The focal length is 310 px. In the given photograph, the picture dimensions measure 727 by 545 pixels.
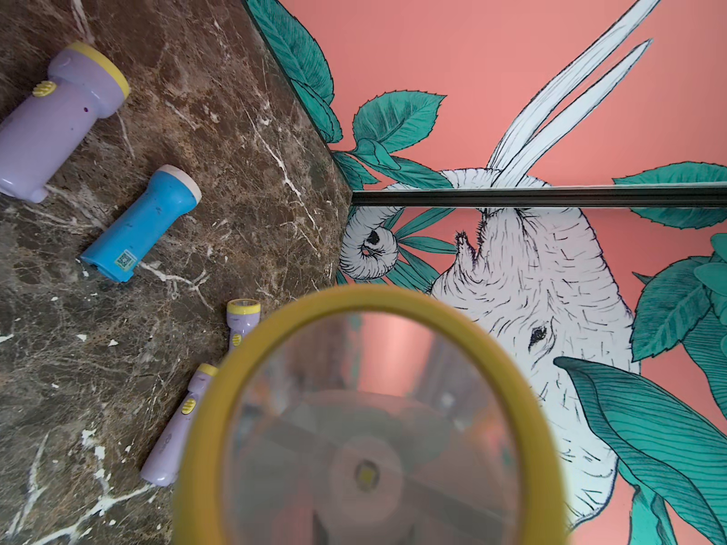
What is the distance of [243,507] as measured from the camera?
0.070 metres

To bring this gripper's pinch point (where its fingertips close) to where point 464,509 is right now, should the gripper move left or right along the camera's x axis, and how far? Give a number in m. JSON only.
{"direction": "right", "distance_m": 0.021}

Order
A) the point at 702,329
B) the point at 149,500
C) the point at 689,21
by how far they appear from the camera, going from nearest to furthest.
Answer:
the point at 149,500 < the point at 689,21 < the point at 702,329

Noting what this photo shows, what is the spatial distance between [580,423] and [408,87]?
2.272 feet

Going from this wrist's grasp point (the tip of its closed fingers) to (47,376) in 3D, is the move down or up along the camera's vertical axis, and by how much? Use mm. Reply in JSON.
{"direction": "down", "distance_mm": 35}

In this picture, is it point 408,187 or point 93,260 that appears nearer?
point 93,260

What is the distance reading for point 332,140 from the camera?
0.726 m

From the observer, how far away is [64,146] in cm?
23.2

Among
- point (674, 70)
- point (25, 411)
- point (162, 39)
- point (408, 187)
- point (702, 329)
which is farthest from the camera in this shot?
point (408, 187)

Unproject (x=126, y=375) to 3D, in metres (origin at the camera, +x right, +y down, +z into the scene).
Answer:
(-0.247, 0.100, 0.321)

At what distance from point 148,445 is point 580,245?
2.848 ft

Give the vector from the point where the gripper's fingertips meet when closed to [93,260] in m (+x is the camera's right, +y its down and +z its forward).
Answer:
(-0.235, -0.058, 0.169)

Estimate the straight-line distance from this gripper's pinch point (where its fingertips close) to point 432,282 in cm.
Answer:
71.8

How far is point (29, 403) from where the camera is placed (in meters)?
0.252

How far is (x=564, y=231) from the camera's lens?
0.735 metres

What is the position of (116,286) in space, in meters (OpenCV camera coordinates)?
(-0.247, 0.013, 0.306)

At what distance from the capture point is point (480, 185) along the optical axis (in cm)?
78.8

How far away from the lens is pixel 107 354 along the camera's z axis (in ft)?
0.994

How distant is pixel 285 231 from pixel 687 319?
804mm

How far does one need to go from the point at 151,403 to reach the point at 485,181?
781 mm

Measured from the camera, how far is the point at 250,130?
46.2 centimetres

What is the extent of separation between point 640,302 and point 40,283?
3.059ft

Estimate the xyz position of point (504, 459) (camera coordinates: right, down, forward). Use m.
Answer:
(0.029, 0.036, 0.065)

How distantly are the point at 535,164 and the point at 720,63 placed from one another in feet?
0.940

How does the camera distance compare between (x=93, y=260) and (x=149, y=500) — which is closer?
(x=93, y=260)

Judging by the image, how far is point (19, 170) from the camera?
21.1 centimetres

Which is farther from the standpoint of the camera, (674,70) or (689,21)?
(674,70)
